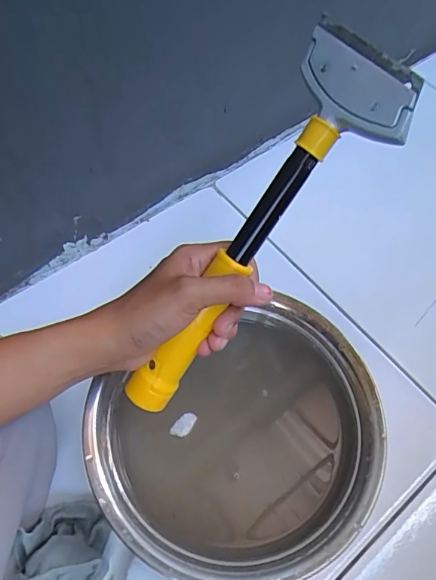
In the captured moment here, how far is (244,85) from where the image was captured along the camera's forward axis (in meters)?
0.49

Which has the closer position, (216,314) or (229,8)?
(216,314)

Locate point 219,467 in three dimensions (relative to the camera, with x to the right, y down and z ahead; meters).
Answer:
(0.002, 0.247, 0.626)

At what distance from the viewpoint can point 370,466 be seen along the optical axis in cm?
34.4

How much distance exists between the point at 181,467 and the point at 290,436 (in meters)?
0.16

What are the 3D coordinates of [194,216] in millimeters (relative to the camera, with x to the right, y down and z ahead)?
(-29, -93, 569)

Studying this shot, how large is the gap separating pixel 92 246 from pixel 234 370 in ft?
0.81

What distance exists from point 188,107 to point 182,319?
253 millimetres

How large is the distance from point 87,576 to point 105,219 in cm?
33.2

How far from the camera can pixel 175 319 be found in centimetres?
28.7

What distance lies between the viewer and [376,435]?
1.162 feet

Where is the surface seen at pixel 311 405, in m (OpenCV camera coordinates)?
(0.126, 0.157, 0.611)

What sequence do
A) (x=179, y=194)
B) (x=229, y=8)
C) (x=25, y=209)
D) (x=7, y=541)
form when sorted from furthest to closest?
(x=179, y=194)
(x=25, y=209)
(x=229, y=8)
(x=7, y=541)

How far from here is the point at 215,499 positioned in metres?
0.62

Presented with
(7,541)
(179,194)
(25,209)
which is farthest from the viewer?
(179,194)

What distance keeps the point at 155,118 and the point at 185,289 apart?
0.692ft

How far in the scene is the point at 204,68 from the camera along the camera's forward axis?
41.3 cm

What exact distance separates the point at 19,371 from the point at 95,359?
46mm

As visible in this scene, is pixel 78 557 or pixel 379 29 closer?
pixel 78 557

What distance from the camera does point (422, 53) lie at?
69.8cm

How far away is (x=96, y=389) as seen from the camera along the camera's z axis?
35.2 centimetres

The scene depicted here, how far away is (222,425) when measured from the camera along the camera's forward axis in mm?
621

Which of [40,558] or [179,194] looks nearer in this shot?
[40,558]
